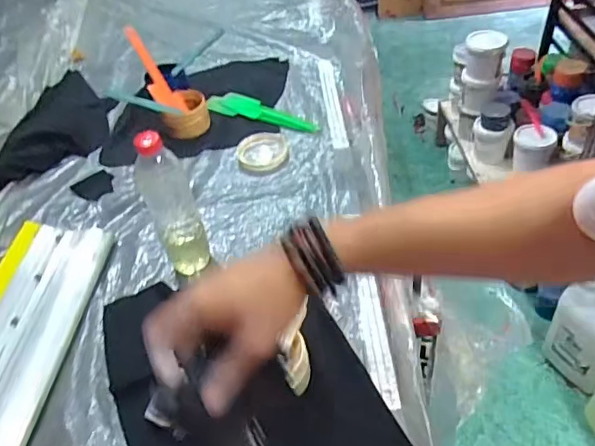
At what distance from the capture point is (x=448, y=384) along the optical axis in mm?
1425

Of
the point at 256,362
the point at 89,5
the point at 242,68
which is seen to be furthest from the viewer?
the point at 89,5

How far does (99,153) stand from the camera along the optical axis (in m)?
1.046

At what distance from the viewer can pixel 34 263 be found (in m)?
0.808

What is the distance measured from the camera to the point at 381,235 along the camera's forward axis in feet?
1.207

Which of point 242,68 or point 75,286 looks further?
point 242,68

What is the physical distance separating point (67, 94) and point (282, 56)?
506 millimetres

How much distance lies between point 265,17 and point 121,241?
2.722 feet

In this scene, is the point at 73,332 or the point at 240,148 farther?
the point at 240,148

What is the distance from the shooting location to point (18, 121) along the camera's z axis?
3.641 ft

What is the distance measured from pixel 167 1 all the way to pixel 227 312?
4.745 ft

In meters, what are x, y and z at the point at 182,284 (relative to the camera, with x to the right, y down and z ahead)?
(-0.171, 0.091, 0.798)

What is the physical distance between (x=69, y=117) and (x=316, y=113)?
0.520 m

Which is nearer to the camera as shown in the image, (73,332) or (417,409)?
(417,409)

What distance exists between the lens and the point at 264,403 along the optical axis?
0.606 meters

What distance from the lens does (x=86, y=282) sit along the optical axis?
2.559 feet

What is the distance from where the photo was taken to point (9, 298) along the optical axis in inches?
29.92

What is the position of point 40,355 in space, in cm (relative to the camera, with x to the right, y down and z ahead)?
(-33.5, 17.4, 70.1)

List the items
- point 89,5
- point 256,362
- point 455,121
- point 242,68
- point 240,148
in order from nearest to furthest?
point 256,362, point 240,148, point 242,68, point 89,5, point 455,121

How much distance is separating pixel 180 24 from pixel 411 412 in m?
1.231

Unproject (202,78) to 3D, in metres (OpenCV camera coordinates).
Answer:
(-0.223, -0.341, 1.264)

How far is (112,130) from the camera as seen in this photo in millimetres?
1126

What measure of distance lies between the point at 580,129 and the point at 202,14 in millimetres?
1147
